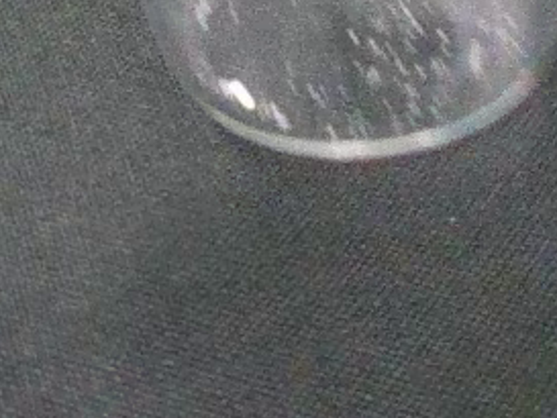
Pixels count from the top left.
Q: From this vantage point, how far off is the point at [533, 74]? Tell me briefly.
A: About 0.156 m from the camera.
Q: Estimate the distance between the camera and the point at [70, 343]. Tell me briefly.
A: Roughly 0.134 m from the viewpoint.
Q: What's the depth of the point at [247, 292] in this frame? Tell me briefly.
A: About 0.138 m.
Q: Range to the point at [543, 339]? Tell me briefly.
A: 0.136 m.
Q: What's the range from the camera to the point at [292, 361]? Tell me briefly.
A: Depth: 0.133 m.
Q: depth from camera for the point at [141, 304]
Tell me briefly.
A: Estimated at 0.137 m.
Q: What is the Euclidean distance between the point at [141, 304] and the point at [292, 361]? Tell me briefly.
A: Close to 0.018 m.
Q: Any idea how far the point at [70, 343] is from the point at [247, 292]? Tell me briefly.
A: Estimated: 0.020 m.
